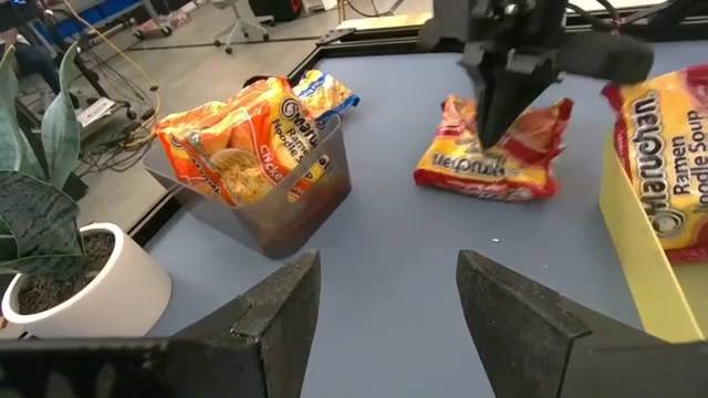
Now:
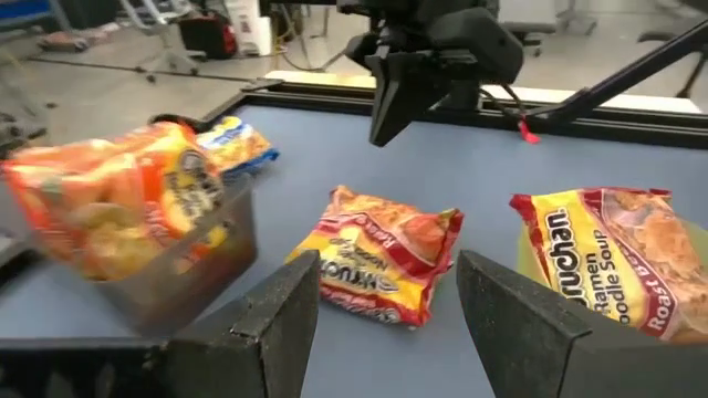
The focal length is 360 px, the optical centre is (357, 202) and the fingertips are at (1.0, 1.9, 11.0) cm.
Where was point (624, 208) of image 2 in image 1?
out of view
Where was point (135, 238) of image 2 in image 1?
[255, 176]
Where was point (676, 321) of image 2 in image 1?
out of view
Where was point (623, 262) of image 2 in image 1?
out of view
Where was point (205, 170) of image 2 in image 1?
[302, 115]
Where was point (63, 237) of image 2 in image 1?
[203, 180]
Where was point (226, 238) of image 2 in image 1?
[323, 173]
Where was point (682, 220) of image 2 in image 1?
out of view
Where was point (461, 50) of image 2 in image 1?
out of view
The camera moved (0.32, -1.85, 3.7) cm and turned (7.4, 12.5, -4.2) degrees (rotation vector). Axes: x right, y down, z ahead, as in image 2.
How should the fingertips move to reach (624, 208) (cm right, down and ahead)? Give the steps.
Same point in image 1: out of view, so can't triangulate
Depth by eye ~ 24.5 cm
Right of the camera ~ 18.5 cm
Down from the camera ~ 0.4 cm
From the fingertips = (right, down, depth) - fingertips = (18.5, 0.4, 24.5) - (1.0, 1.9, 11.0) = (17.5, -1.5, 13.5) cm
Between the fingers? no
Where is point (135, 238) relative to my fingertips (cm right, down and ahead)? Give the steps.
Same point in image 1: (255, 176)
Lens distortion: small, but the parallax is too slight for a reliable depth
Depth by eye ~ 25.7 cm
Right of the camera ~ -16.0 cm
Down from the camera ~ 2.6 cm
From the fingertips = (right, down, depth) - fingertips = (-16.0, 2.6, 25.7) - (1.0, 1.9, 11.0) = (-17.0, 0.7, 14.7) cm
Between the fingers? no
